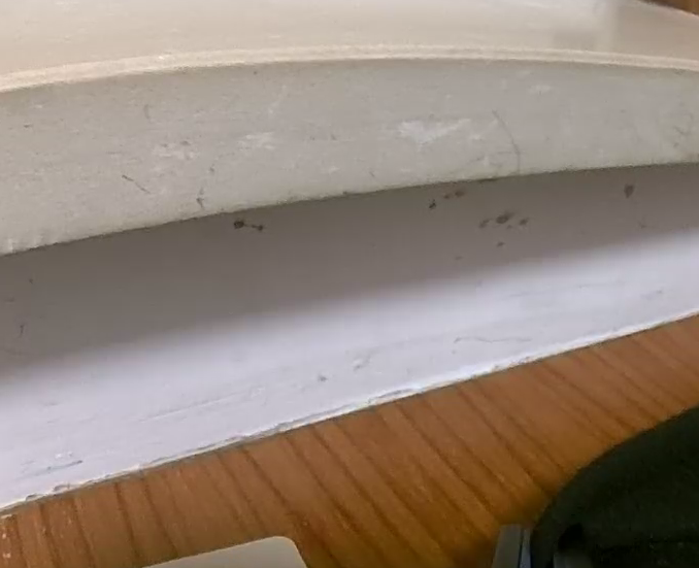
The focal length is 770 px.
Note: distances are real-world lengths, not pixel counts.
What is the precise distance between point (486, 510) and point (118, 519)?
94 mm

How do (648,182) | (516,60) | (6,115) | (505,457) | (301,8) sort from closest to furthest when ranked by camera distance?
1. (6,115)
2. (516,60)
3. (301,8)
4. (505,457)
5. (648,182)

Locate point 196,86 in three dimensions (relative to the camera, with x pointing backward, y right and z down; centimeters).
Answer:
(-11.8, -2.5, -3.1)

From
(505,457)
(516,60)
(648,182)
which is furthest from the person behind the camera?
(648,182)

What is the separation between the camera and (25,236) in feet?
0.373

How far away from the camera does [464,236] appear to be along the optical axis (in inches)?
8.48

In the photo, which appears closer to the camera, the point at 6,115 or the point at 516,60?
the point at 6,115

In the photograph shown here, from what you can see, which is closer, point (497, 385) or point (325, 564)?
point (325, 564)

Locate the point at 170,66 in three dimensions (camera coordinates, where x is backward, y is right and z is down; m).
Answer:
(-0.115, -0.029, -0.033)

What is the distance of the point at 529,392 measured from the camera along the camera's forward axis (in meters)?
0.237

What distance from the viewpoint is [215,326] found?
0.620 ft

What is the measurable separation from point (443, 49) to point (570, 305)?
0.135 m

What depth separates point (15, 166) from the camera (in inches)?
4.28

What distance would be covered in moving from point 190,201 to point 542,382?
0.502 ft

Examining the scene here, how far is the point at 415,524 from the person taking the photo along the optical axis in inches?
7.31

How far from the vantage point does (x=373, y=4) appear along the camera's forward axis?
0.180 meters

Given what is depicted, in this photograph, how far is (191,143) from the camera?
0.122 meters

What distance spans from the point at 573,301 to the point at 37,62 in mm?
190

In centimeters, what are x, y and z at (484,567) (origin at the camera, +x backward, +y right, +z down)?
(-17.4, 3.0, 6.7)

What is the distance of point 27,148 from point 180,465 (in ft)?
0.365

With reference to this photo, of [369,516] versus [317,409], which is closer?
[369,516]

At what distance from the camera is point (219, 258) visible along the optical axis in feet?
0.596

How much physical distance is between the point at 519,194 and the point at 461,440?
72 mm
